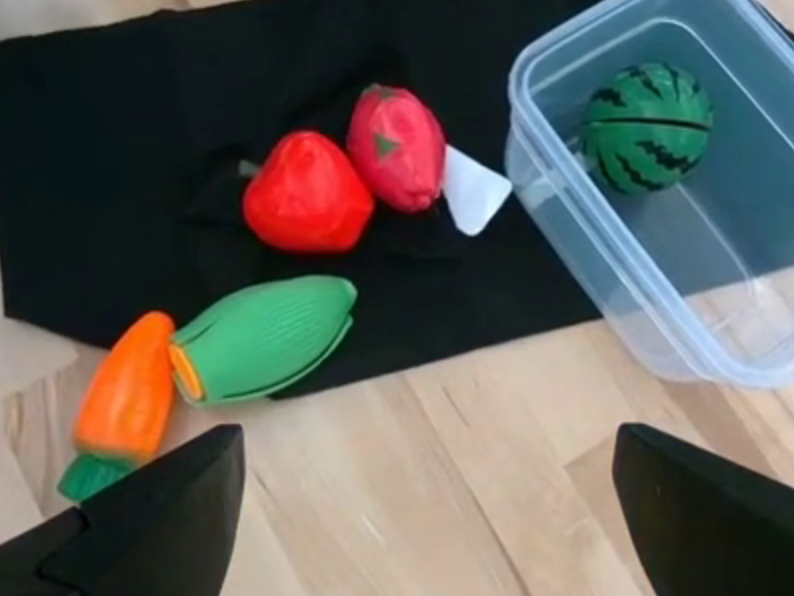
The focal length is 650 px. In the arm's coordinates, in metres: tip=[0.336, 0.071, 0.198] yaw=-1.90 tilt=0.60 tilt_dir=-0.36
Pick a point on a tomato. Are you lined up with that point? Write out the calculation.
Tomato: pixel (305, 191)
Spot straight below the gripper: (392, 480)
Gap right in the picture ≈ -0.041 m
Gap up in the picture ≈ 0.126 m
Picture right, in the arm's axes = (cos(yaw), sin(yaw)) = (cos(-1.90), sin(-1.90)) = (-0.323, -0.946)
Picture up, in the arm's axes = (-sin(yaw), cos(yaw)) = (0.946, -0.323)
Move = gap right × picture right + gap up × picture up = -0.041 × (-0.323, -0.946) + 0.126 × (0.946, -0.323) = (0.132, -0.002) m
Target = tip + move = (0.336, 0.071) + (0.132, -0.002) = (0.468, 0.069) m
Length of the move = √(0.132² + (-0.002)²) = 0.132 m
Lined up (within 0.02 m)? 0.132 ≥ 0.02, so no
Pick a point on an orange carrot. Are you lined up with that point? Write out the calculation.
Orange carrot: pixel (125, 393)
Spot straight below the gripper: (392, 480)
Gap right in the picture ≈ -0.119 m
Gap up in the picture ≈ 0.036 m
Picture right, in the arm's axes = (cos(yaw), sin(yaw)) = (cos(-1.90), sin(-1.90)) = (-0.323, -0.946)
Picture up, in the arm's axes = (-sin(yaw), cos(yaw)) = (0.946, -0.323)
Move = gap right × picture right + gap up × picture up = -0.119 × (-0.323, -0.946) + 0.036 × (0.946, -0.323) = (0.072, 0.101) m
Target = tip + move = (0.336, 0.071) + (0.072, 0.101) = (0.408, 0.172) m
Length of the move = √(0.072² + 0.101²) = 0.124 m
Lined up (within 0.02 m)? 0.124 ≥ 0.02, so no
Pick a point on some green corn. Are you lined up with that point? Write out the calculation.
Green corn: pixel (261, 335)
Spot straight below the gripper: (392, 480)
Gap right in the picture ≈ -0.058 m
Gap up in the picture ≈ 0.059 m
Picture right, in the arm's axes = (cos(yaw), sin(yaw)) = (cos(-1.90), sin(-1.90)) = (-0.323, -0.946)
Picture up, in the arm's axes = (-sin(yaw), cos(yaw)) = (0.946, -0.323)
Move = gap right × picture right + gap up × picture up = -0.058 × (-0.323, -0.946) + 0.059 × (0.946, -0.323) = (0.075, 0.036) m
Target = tip + move = (0.336, 0.071) + (0.075, 0.036) = (0.411, 0.107) m
Length of the move = √(0.075² + 0.036²) = 0.083 m
Lined up (within 0.02 m)? 0.083 ≥ 0.02, so no
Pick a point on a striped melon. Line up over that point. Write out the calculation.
Striped melon: pixel (647, 127)
Spot straight below the gripper: (392, 480)
Gap right in the picture ≈ 0.116 m
Gap up in the picture ≈ 0.156 m
Picture right, in the arm's axes = (cos(yaw), sin(yaw)) = (cos(-1.90), sin(-1.90)) = (-0.323, -0.946)
Picture up, in the arm's axes = (-sin(yaw), cos(yaw)) = (0.946, -0.323)
Move = gap right × picture right + gap up × picture up = 0.116 × (-0.323, -0.946) + 0.156 × (0.946, -0.323) = (0.110, -0.160) m
Target = tip + move = (0.336, 0.071) + (0.110, -0.160) = (0.446, -0.089) m
Length of the move = √(0.110² + (-0.160)²) = 0.194 m
Lined up already (within 0.02 m)? 0.194 ≥ 0.02, so no
